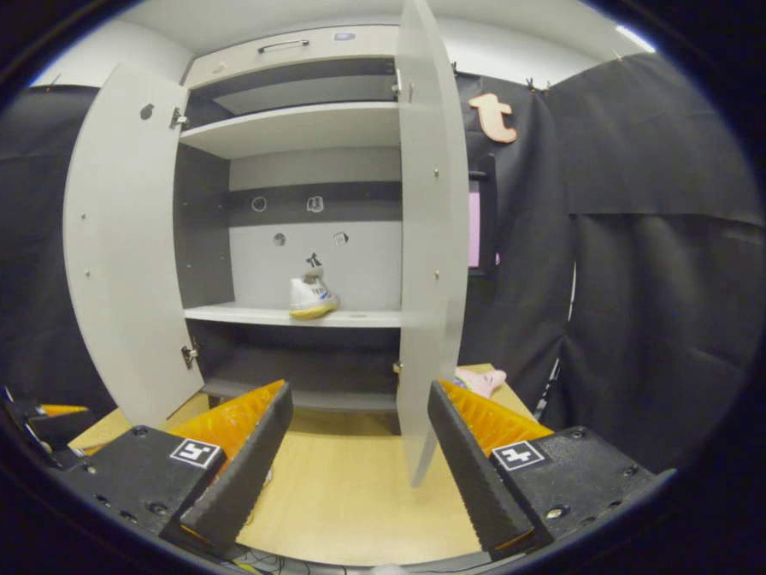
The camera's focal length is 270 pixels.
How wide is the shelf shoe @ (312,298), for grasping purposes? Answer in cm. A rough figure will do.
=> It measures about 8 centimetres.
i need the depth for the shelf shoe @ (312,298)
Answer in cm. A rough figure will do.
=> It's about 45 centimetres away.
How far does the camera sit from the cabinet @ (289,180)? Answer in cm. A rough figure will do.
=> Roughly 65 centimetres from the viewpoint.
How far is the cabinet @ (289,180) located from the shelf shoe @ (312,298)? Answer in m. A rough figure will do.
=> Around 0.40 metres, point to point.
